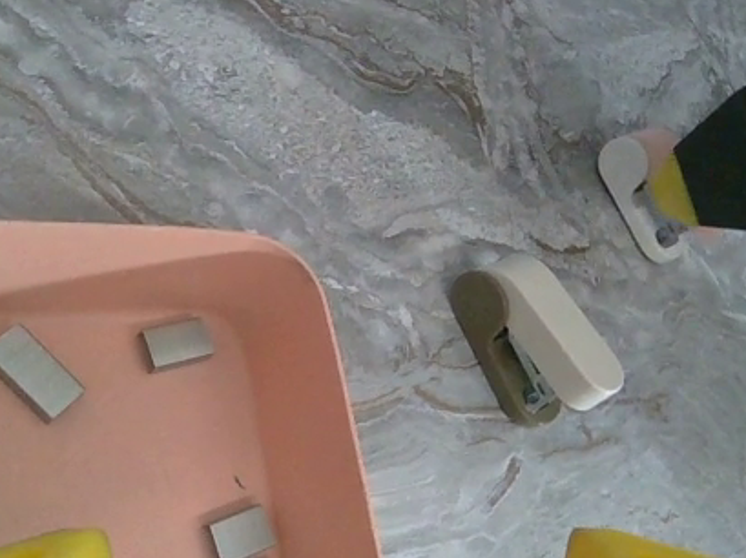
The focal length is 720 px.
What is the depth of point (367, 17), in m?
0.319
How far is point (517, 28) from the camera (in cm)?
37.5
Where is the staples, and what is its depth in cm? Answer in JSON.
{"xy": [33, 371], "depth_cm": 19.1}
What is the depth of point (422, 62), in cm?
32.7
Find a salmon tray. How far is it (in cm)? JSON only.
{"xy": [64, 241], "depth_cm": 17.1}
